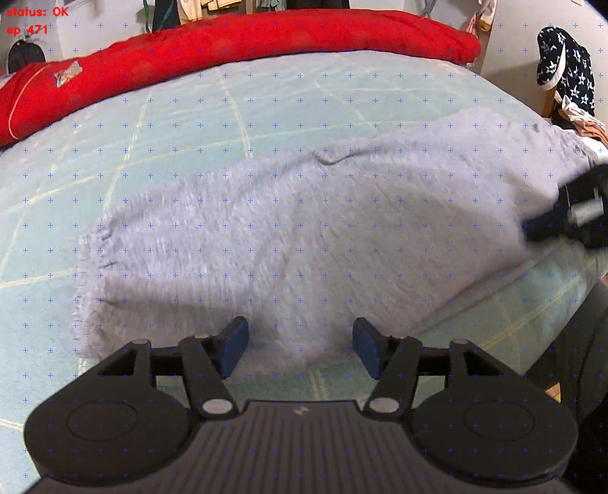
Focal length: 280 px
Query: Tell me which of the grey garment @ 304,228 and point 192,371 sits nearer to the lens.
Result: point 192,371
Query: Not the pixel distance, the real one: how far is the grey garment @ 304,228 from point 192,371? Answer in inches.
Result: approximately 5.9 in
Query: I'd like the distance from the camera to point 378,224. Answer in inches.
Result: approximately 8.6 in
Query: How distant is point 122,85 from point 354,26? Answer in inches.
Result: approximately 25.2 in
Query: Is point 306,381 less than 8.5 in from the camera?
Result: yep
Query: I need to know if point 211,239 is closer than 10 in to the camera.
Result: yep
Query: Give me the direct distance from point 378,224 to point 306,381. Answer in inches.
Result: approximately 5.2 in
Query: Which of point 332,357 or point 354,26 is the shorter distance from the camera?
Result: point 332,357
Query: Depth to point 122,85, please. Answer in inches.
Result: approximately 19.0 in
